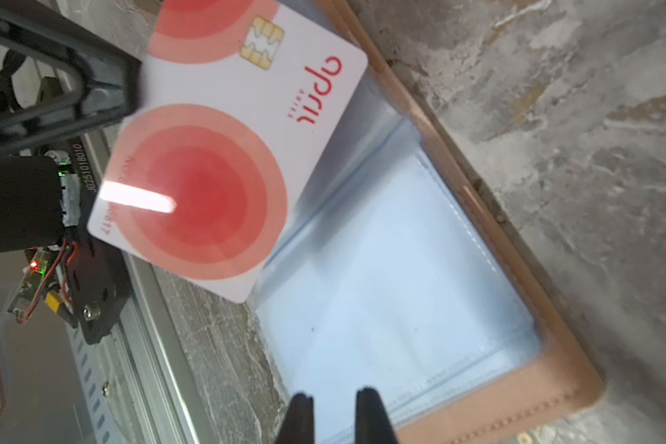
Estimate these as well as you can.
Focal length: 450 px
Question: Check whether the width of the orange-red circle @ 187,153 is under 1 in.
Answer: no

